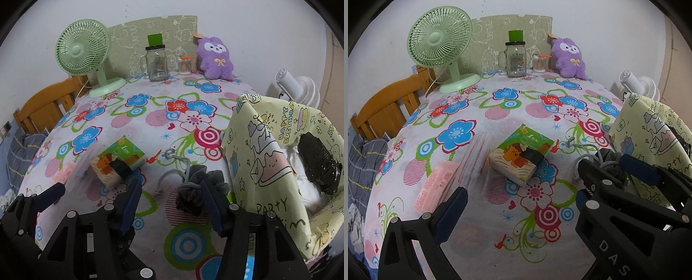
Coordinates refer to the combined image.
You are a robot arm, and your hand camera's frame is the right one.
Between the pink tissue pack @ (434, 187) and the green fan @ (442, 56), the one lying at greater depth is the green fan.
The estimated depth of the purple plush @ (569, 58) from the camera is 403 millimeters.
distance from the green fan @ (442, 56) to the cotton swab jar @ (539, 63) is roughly 366 millimeters
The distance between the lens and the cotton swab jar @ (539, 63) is 452 millimeters.
